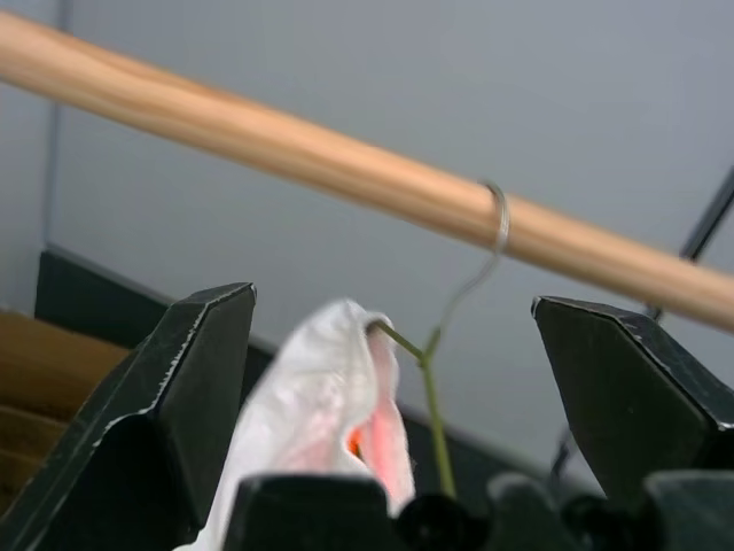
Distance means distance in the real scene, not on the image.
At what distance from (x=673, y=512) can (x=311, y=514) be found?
0.04 m

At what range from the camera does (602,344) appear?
7.9 cm

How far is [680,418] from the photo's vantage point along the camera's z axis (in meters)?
0.06

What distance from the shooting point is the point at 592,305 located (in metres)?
0.09

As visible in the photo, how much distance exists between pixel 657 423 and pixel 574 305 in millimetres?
29

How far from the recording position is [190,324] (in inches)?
2.88

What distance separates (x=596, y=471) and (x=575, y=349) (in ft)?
0.07

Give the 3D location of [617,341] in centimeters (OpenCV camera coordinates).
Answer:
(4.3, 1.2, 7.5)

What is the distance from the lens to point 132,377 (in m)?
0.06

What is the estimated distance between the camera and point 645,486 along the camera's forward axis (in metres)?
0.05

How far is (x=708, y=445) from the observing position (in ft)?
0.19

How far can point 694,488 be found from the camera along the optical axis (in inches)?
2.04

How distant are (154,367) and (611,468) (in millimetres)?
76

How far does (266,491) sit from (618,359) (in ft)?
0.20

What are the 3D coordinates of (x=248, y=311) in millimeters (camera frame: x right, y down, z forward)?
(-25, 9, 100)

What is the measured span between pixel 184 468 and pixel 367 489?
1.10 inches

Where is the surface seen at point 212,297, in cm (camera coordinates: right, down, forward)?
(-2.8, 0.5, 8.6)

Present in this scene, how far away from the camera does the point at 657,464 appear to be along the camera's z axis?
6.7cm
